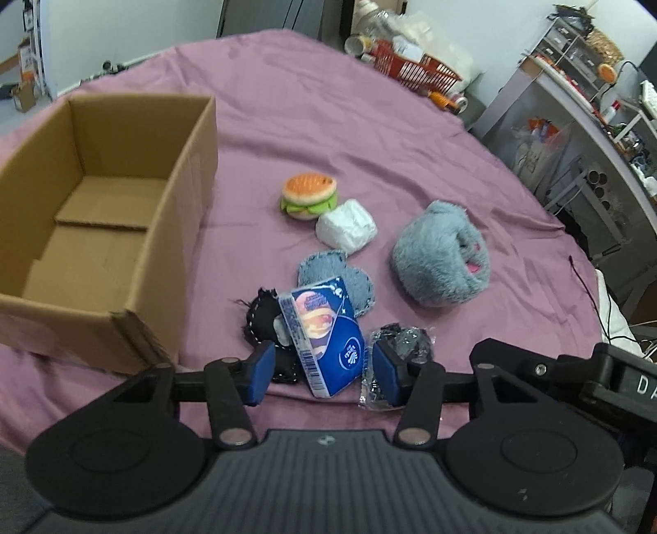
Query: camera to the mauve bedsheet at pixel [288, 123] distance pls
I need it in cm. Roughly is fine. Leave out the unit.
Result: 33
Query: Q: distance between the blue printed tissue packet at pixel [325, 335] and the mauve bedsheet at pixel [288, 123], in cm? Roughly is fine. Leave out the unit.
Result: 27
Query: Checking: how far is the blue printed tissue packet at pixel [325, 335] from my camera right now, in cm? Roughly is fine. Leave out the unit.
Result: 18
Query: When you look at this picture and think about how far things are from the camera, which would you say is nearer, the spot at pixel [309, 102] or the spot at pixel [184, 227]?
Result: spot at pixel [184, 227]
